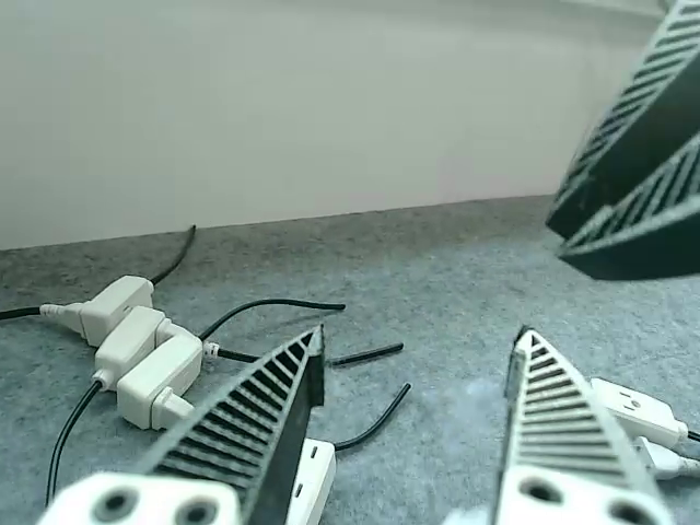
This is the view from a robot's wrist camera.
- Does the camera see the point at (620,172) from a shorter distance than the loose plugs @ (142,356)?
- yep
